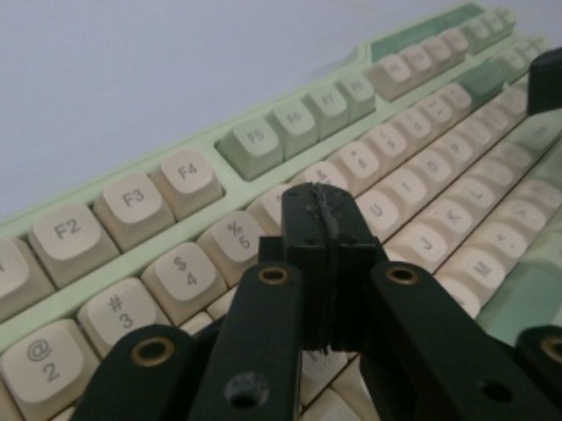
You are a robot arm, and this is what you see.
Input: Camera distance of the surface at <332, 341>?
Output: 3.1 inches or so.
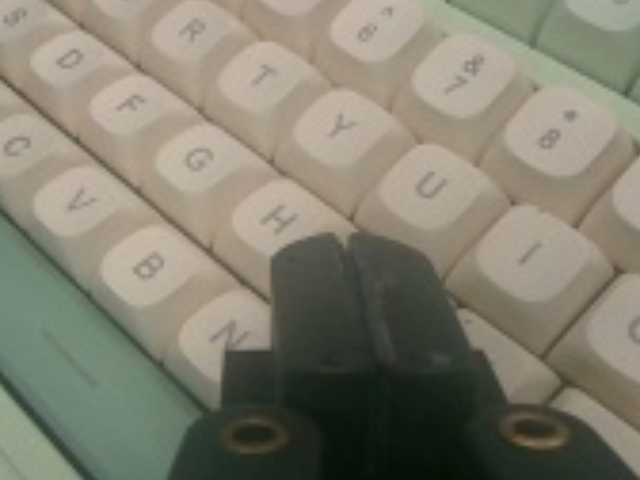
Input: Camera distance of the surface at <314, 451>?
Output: 2.7 inches or so.
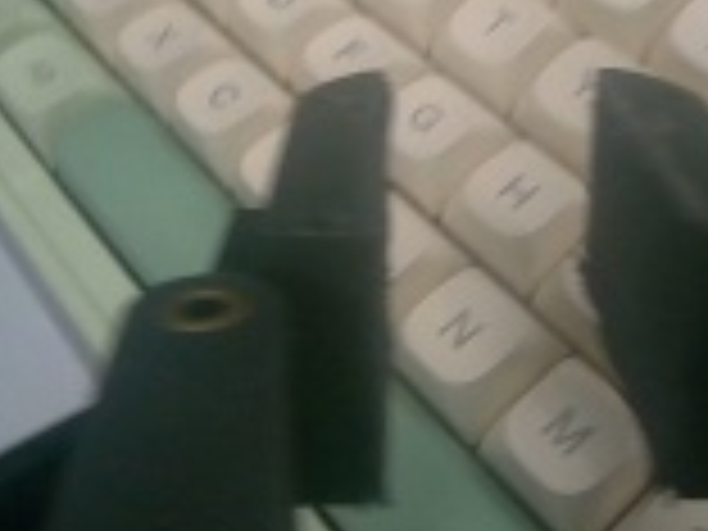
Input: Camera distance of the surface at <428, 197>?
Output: 5.5 inches or so.
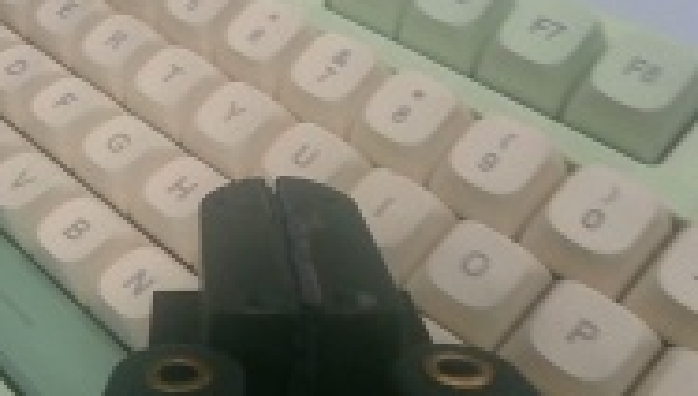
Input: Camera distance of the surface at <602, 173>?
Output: 5.5 inches or so.
